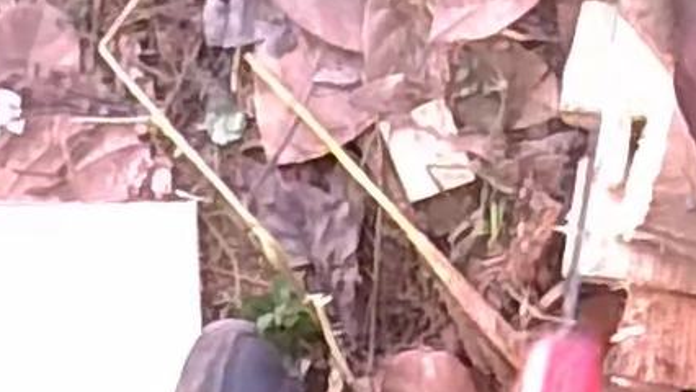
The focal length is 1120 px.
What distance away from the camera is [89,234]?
53.1 centimetres

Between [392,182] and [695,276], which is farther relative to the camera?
[392,182]

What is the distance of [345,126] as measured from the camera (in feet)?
1.658

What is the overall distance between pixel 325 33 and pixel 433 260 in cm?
11.3

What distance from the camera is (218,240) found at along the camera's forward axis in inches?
20.43

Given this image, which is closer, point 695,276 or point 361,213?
point 695,276

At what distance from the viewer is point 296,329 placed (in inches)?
19.96

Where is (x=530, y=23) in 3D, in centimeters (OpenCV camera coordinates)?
(7.9, -7.4, 47.8)

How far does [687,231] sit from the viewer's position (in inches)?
15.30

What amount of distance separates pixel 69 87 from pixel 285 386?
0.182 m

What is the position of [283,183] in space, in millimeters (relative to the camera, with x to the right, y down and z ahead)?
(-28, -6, 504)

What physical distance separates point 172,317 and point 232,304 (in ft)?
0.096

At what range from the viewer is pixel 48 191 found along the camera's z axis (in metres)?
0.531

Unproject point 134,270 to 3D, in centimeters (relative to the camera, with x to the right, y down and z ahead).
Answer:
(-9.8, 3.4, 52.7)

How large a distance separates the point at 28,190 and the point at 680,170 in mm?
302

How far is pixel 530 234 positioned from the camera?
48.4cm

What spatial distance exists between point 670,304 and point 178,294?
21.9 centimetres

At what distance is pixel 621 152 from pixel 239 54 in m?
0.182

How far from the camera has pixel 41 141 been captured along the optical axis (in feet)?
1.742

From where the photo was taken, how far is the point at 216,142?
0.522 m
